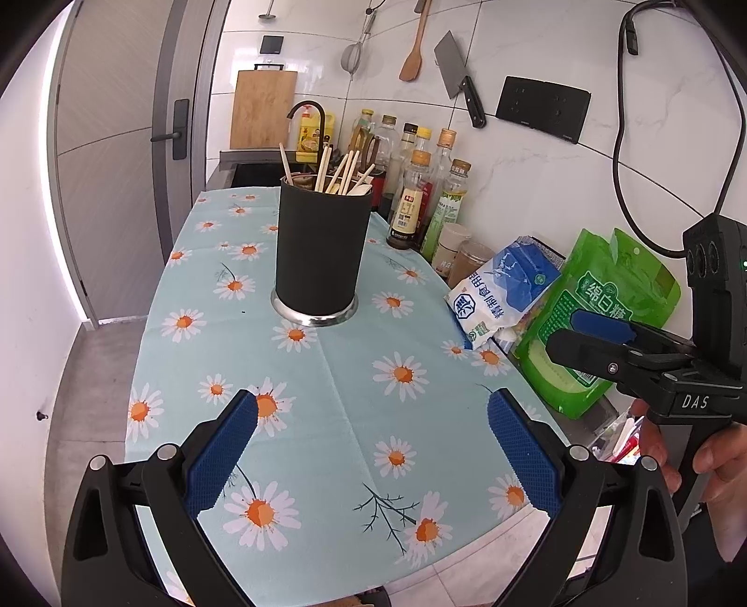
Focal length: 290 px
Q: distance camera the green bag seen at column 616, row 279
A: Roughly 24.5 centimetres from the viewpoint.
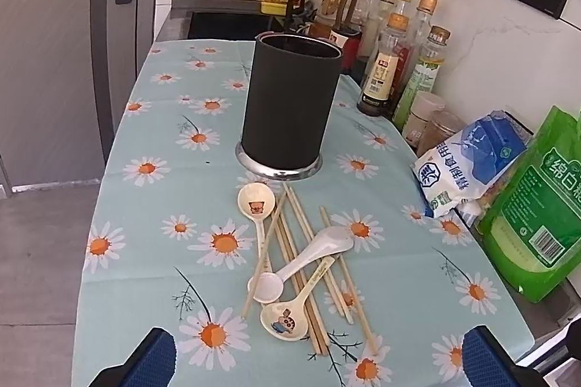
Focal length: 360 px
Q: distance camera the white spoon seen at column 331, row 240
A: Roughly 35.8 centimetres from the viewpoint.
